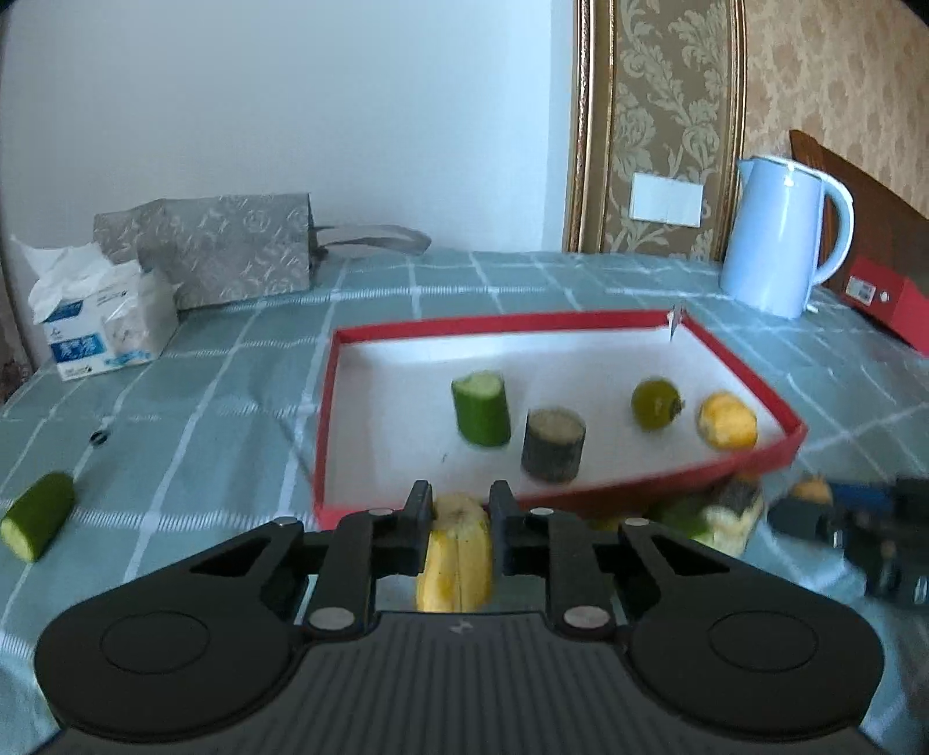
Question: A mislabeled point sits on the pale blue kettle at x=778, y=236 although it was supposed to mark the green cucumber chunk at x=482, y=408. Is the mistake an offset to the left or right?
Answer: Right

Question: Which side of the frame, left or right, is free of the red tray at x=627, y=494?
Answer: Left

Question: Suppose one were moved onto the camera's line of sight to the other, both keeping their distances. Which of the pale blue kettle at x=778, y=236 or the green cucumber chunk at x=482, y=408 would do the blocking?
Answer: The green cucumber chunk

Question: Printed on a clear overhead transparency and flipped over, which side of the green round fruit at x=656, y=404 would the green cucumber chunk at x=482, y=408 show up on, right or left?
Answer: Right

Question: If you sort the tissue pack at x=99, y=320 and the green round fruit at x=656, y=404 by x ascending, which is at index 0, the tissue pack at x=99, y=320 or the green round fruit at x=656, y=404?
Answer: The tissue pack

